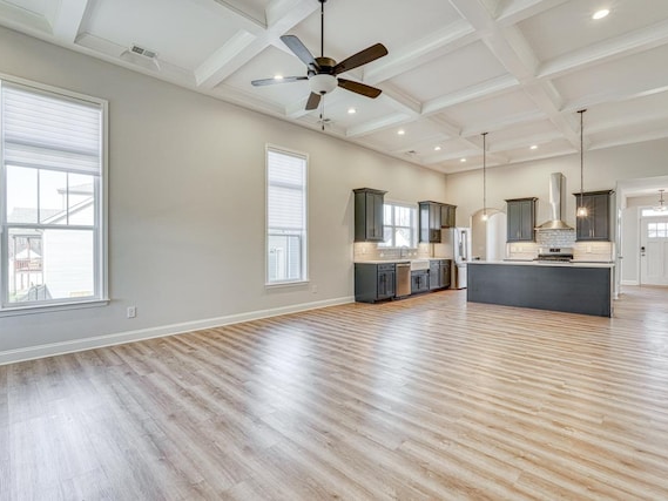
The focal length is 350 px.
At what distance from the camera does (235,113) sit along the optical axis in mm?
5400

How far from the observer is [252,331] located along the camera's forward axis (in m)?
4.85

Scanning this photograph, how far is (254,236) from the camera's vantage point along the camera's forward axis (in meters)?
5.64

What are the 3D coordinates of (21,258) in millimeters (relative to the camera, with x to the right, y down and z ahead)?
(-3325, 87, 3626)

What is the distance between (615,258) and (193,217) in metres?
8.85

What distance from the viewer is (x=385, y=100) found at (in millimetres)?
5390

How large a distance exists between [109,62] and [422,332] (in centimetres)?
523

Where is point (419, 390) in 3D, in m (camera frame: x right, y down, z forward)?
(0.70, 1.15, 2.88)

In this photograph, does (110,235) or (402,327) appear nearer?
(110,235)

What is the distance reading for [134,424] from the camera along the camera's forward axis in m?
2.32

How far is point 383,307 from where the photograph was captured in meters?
6.76

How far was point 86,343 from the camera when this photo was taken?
3.98 m

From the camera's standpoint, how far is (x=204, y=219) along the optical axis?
16.5ft

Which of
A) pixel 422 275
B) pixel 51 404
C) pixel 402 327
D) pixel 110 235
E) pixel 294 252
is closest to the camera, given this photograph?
pixel 51 404

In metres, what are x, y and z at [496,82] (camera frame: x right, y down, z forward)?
(2.26, -2.35, 4.91)

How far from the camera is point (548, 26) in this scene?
3.76 meters

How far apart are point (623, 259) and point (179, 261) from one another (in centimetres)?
1265

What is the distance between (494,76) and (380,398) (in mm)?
4523

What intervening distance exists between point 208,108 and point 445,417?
4945 millimetres

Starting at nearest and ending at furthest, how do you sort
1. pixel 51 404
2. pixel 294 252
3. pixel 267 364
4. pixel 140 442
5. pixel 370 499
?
pixel 370 499, pixel 140 442, pixel 51 404, pixel 267 364, pixel 294 252

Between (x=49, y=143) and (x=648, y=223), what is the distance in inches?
566

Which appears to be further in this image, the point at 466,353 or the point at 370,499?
the point at 466,353

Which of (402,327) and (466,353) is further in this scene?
(402,327)
